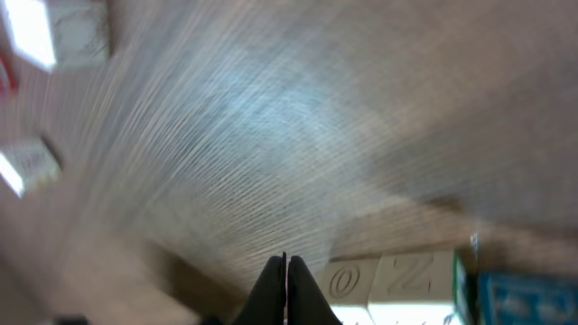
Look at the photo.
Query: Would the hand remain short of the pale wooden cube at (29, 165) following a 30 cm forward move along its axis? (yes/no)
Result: No.
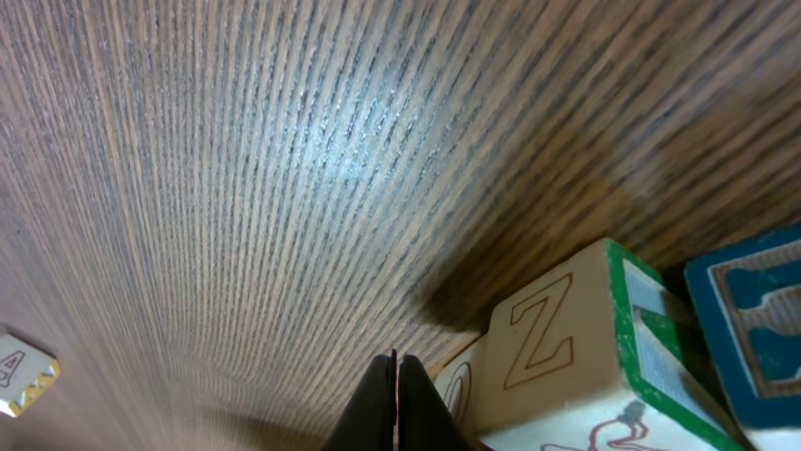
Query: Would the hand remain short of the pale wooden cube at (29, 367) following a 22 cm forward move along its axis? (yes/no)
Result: No.
